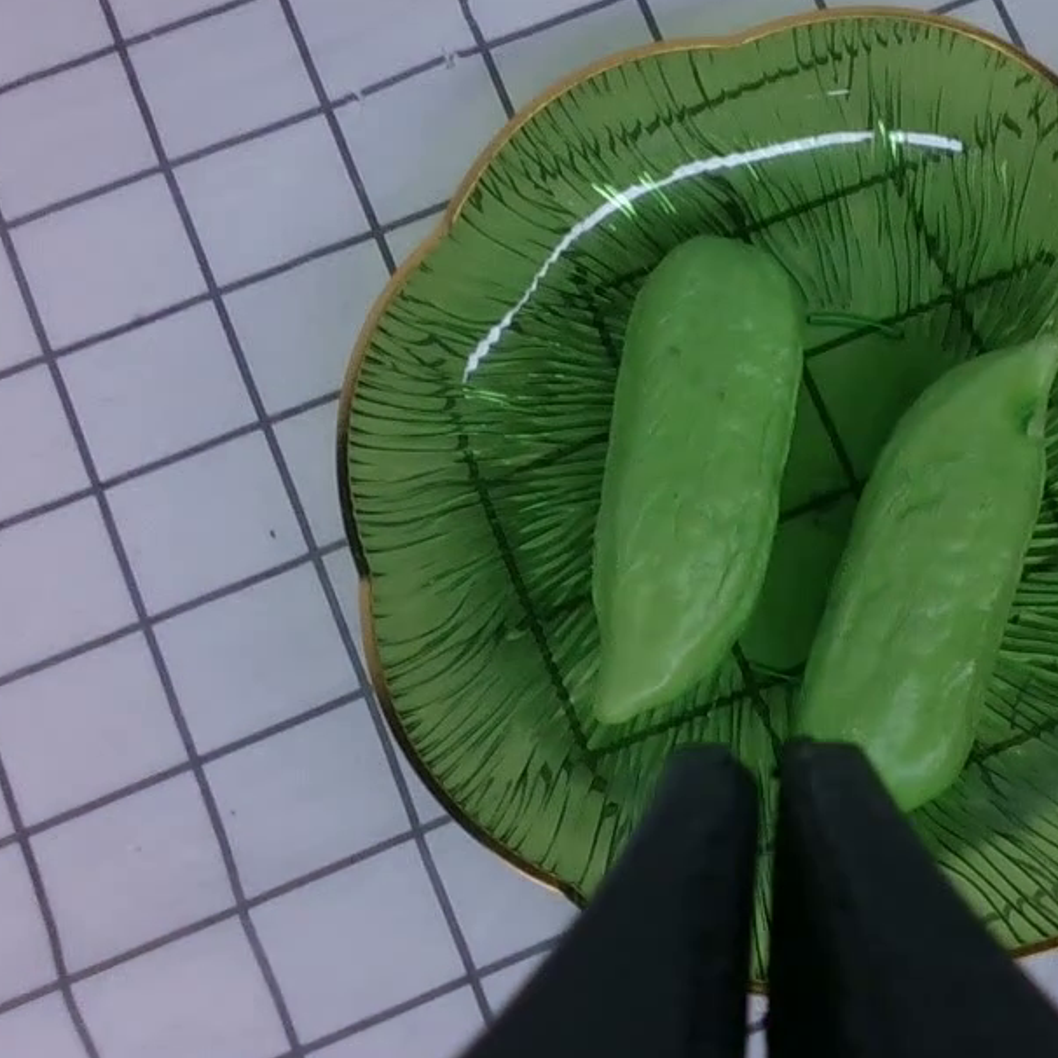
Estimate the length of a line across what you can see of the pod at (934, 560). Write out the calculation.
Real size ≈ 4.2 cm
Endpoints: (850, 536), (1016, 584)
Size in pixels = √((1016 - 850)² + (584 - 536)²) = 173 px
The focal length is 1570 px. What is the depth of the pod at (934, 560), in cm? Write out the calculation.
Distance from the camera = focal length × real size / size in pixels = 1570 × 4.2 / 173 = 38.1 cm
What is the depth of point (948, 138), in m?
0.427
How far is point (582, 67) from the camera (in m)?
0.455
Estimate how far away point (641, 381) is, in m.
0.389
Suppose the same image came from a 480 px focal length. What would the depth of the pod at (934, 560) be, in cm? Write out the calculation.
Distance from the camera = focal length × real size / size in pixels = 480 × 4.2 / 173 = 11.7 cm
